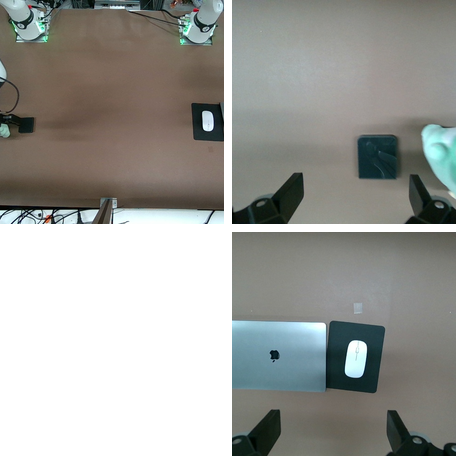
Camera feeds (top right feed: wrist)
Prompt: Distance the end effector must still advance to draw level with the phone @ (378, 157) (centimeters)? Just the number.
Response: 17.5

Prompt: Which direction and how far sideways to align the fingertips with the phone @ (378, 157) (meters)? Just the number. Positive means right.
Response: +0.028

